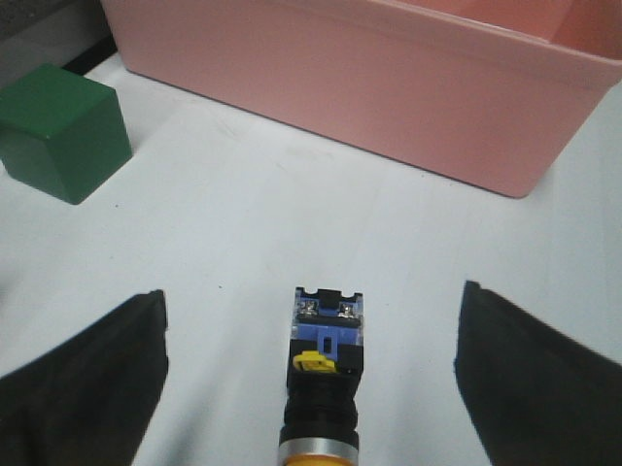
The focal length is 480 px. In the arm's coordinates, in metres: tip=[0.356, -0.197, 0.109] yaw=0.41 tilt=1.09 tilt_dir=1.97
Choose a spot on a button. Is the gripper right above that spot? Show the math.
Button: at (323, 380)
Where the gripper would land: (300, 440)
Gap right in the picture ≈ 0.008 m
Gap up in the picture ≈ 0.021 m
Picture right, in the arm's axes = (cos(yaw), sin(yaw)) = (cos(0.41), sin(0.41)) = (0.917, 0.399)
Picture up, in the arm's axes = (-sin(yaw), cos(yaw)) = (-0.399, 0.917)
Move = gap right · picture right + gap up · picture up = 0.008 · (0.917, 0.399) + 0.021 · (-0.399, 0.917) = (-0.001, 0.022) m
Target = tip + move = (0.356, -0.197) + (-0.001, 0.022) = (0.355, -0.175) m
Length of the move = √((-0.001)² + 0.022²) = 0.022 m
Lined up (within 0.02 m)? 0.022 ≥ 0.02, so no
